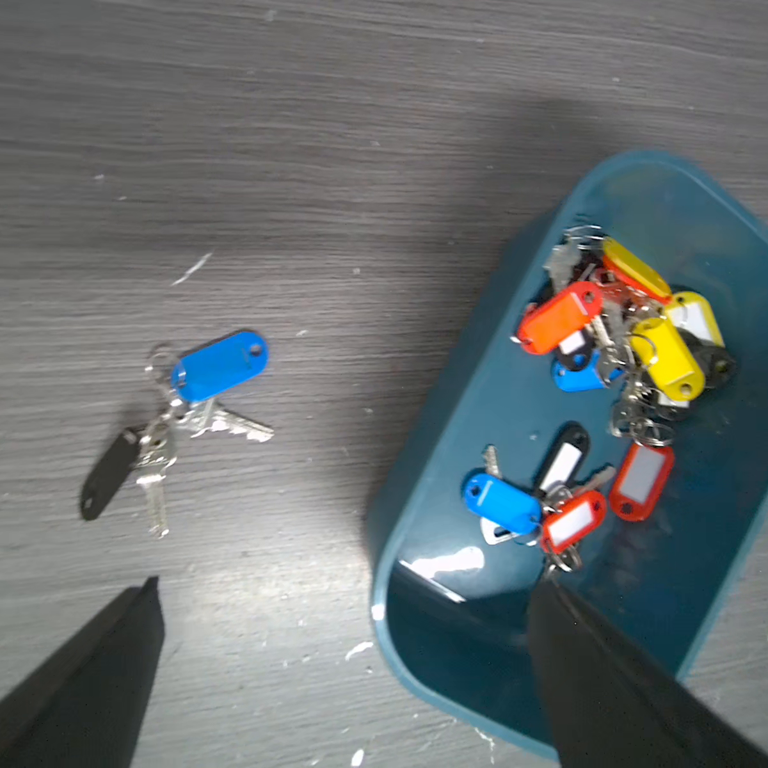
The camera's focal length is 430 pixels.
How long would the blue tag seen at (230,361) be if I held it up to a ruler?
[1] 0.03 m
[2] 0.02 m
[3] 0.01 m
[4] 0.05 m
4
What's the camera's distance to the blue tag seen at (230,361)?
[1] 0.14 m
[2] 0.22 m
2
The blue tag seen at (230,361) — how wide is it in reality?
[1] 0.06 m
[2] 0.02 m
[3] 0.04 m
[4] 0.01 m
2
